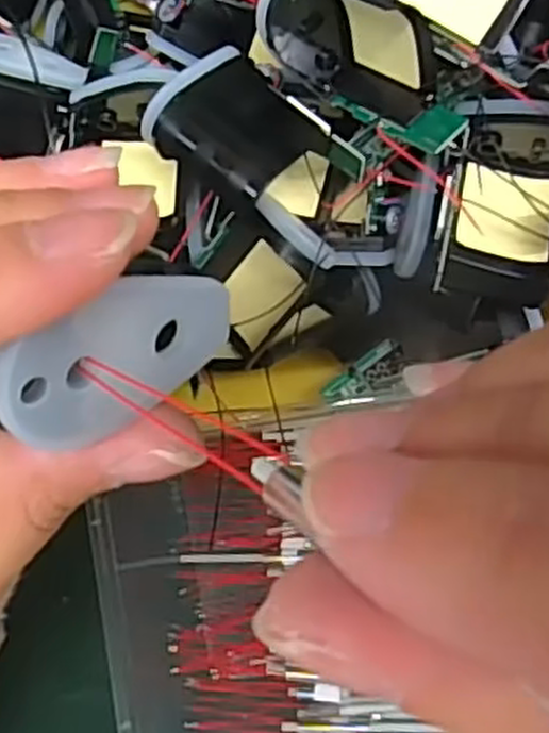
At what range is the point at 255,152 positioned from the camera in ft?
0.680

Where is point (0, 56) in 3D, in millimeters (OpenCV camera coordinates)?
(-81, -91, 239)

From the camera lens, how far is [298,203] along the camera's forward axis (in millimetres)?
247

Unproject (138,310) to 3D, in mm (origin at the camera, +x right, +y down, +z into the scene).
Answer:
(-18, -8, 110)

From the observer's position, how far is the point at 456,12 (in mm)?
213

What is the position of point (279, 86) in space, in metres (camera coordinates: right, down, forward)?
(0.001, -0.076, 0.224)

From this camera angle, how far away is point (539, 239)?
225mm

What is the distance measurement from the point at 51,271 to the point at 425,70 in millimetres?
137

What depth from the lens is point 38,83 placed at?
0.788 ft

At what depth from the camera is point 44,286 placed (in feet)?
0.301

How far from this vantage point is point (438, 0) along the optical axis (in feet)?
0.701

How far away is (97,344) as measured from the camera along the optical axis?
107mm

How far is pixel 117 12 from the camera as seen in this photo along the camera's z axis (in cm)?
29.1

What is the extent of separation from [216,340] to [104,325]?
0.021 m
